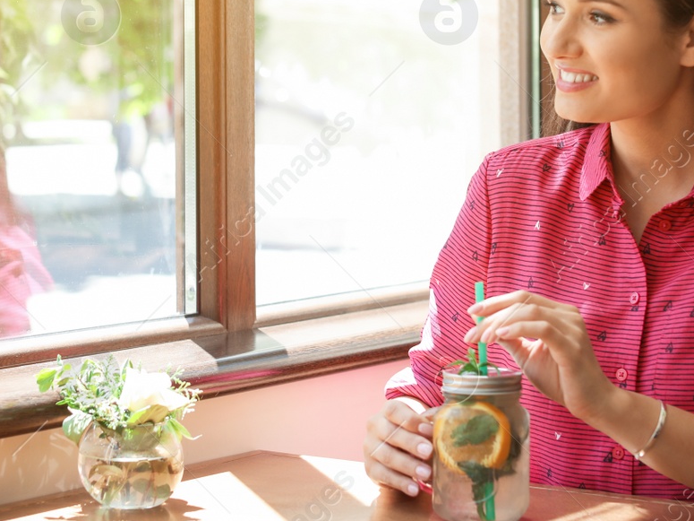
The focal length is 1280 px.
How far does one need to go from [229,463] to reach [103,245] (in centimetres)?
44

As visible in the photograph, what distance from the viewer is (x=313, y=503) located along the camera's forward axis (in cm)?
167

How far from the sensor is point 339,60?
2.72 meters

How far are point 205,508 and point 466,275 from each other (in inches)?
21.0

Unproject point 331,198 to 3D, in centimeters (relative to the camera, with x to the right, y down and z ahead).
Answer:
(-3, -13, 272)

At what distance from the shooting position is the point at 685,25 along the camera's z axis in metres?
1.83

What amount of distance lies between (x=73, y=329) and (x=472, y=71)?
1.40 meters

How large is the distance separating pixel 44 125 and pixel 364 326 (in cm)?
83

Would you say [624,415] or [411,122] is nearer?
[624,415]

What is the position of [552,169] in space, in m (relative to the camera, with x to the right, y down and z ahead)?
(0.31, -0.14, 1.94)

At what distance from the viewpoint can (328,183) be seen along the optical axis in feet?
8.89

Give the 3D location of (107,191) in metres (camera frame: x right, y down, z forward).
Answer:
(-0.41, -0.12, 2.16)

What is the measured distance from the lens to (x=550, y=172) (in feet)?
6.35

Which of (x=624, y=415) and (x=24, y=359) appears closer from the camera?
(x=624, y=415)

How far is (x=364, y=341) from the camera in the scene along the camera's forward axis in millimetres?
2470

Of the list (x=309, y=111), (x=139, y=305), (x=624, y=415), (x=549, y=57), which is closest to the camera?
(x=624, y=415)

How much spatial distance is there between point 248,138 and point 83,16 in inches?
15.5

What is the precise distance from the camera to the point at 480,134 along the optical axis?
3.16 m

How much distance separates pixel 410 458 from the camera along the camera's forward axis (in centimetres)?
163

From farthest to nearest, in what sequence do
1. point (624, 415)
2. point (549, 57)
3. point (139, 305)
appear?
point (139, 305) > point (549, 57) > point (624, 415)

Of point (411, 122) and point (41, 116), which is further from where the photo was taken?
point (411, 122)

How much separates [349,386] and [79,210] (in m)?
0.66

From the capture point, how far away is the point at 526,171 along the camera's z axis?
1.95 metres
